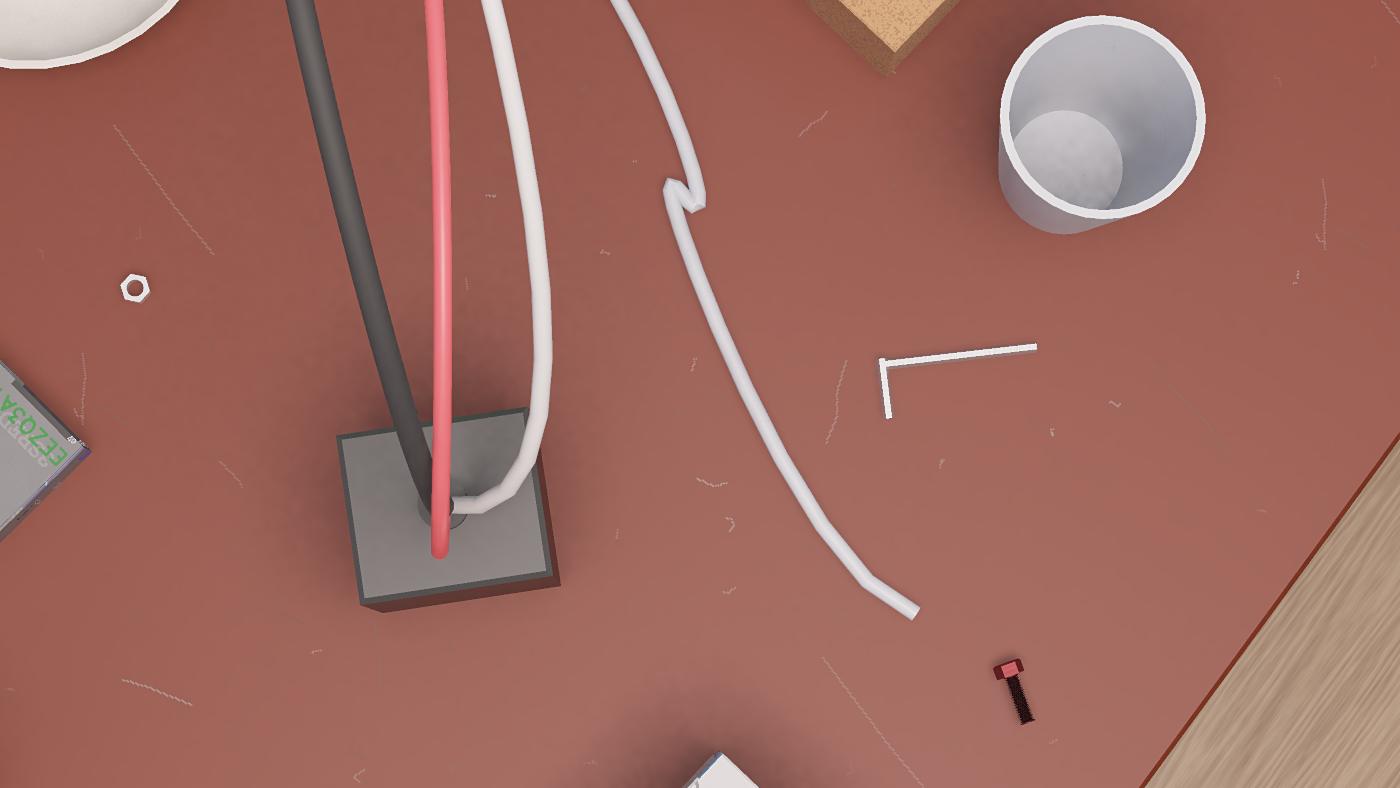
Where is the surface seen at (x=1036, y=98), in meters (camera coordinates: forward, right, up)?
(1.263, 0.123, 0.108)

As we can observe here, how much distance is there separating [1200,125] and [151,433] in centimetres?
40.2

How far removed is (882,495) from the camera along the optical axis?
128.6 centimetres

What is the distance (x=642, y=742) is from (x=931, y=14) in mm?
286

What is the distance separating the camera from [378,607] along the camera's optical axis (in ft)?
4.007

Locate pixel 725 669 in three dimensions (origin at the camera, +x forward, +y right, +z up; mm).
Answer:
(1279, 9, -102)

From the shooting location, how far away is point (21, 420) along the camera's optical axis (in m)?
1.265

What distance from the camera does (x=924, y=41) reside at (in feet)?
4.270

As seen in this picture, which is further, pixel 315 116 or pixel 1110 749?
pixel 1110 749

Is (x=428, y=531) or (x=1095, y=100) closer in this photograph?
(x=428, y=531)

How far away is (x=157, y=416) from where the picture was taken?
1285 mm

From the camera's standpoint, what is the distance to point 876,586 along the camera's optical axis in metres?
1.277

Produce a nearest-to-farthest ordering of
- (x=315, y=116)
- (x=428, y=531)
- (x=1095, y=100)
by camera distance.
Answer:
(x=315, y=116) < (x=428, y=531) < (x=1095, y=100)

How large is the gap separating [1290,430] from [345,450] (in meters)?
0.357

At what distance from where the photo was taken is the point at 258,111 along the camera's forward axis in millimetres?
1296

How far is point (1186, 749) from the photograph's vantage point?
218.7cm

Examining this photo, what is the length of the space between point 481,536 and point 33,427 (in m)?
0.192

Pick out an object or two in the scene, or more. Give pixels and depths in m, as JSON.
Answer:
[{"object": "nut", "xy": [128, 283], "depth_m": 1.285}]
